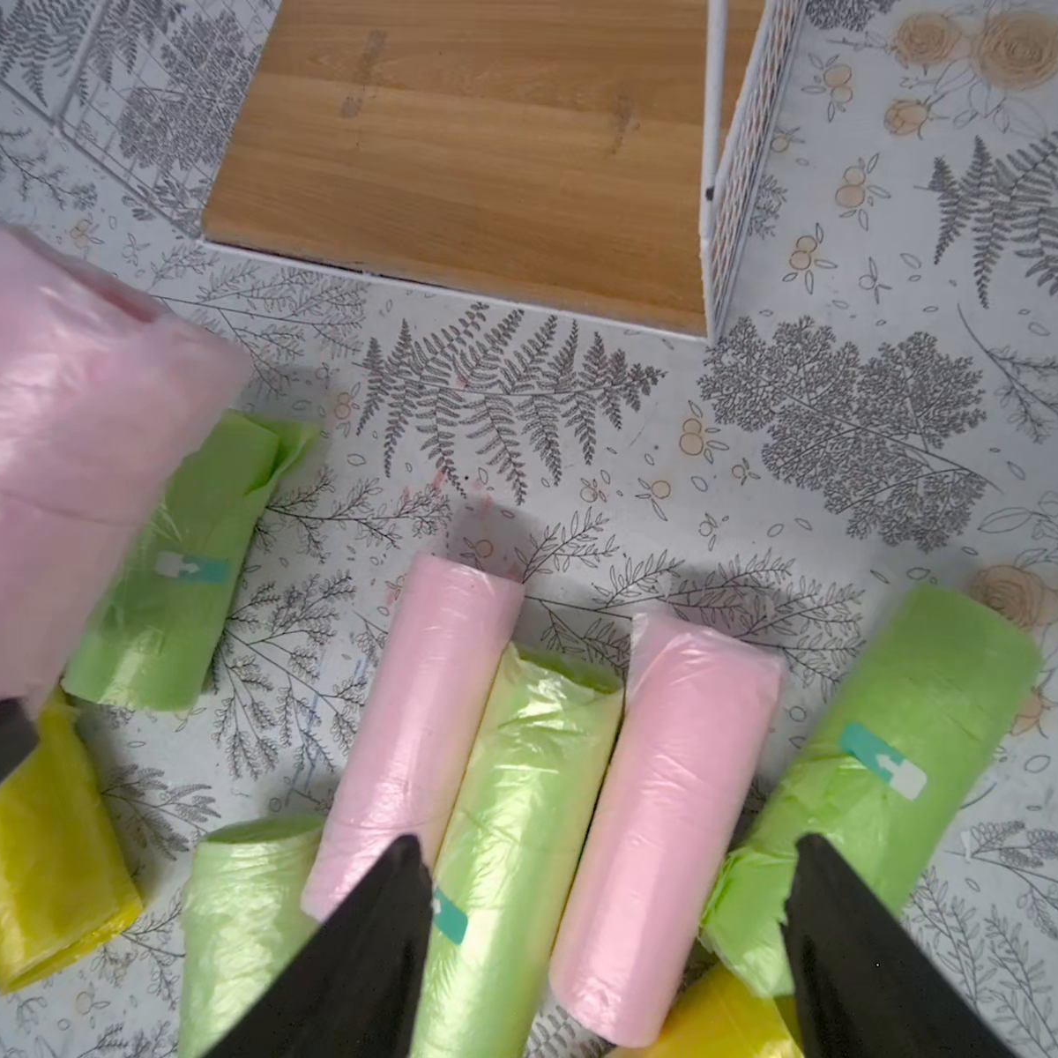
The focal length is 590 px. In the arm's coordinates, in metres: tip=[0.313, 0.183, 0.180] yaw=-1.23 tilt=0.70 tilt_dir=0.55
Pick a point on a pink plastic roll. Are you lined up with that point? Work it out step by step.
Pink plastic roll: pixel (701, 681)
Going straight down, the gripper lands at: (670, 757)
Error right in the image ≈ 0.012 m
Error up in the image ≈ 0.025 m
Image right, in the arm's axes = (cos(yaw), sin(yaw)) = (cos(-1.23), sin(-1.23)) = (0.334, -0.942)
Image up, in the arm's axes = (-sin(yaw), cos(yaw)) = (0.942, 0.334)
Move = error right · image right + error up · image up = 0.012 · (0.334, -0.942) + 0.025 · (0.942, 0.334) = (0.028, -0.003) m
New position = tip + move = (0.313, 0.183) + (0.028, -0.003) = (0.341, 0.180) m
Length of the move = √(0.028² + (-0.003)²) = 0.028 m
Lined up (within 0.02 m)? 0.028 ≥ 0.02, so no
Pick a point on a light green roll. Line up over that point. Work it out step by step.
Light green roll: pixel (249, 927)
Going straight down, the gripper lands at: (670, 757)
Error right in the image ≈ -0.166 m
Error up in the image ≈ -0.064 m
Image right, in the arm's axes = (cos(yaw), sin(yaw)) = (cos(-1.23), sin(-1.23)) = (0.334, -0.942)
Image up, in the arm's axes = (-sin(yaw), cos(yaw)) = (0.942, 0.334)
Move = error right · image right + error up · image up = -0.166 · (0.334, -0.942) + (-0.064) · (0.942, 0.334) = (-0.116, 0.135) m
New position = tip + move = (0.313, 0.183) + (-0.116, 0.135) = (0.197, 0.318) m
Length of the move = √((-0.116)² + 0.135²) = 0.178 m
Lined up before the move (within 0.02 m)? 0.178 ≥ 0.02, so no
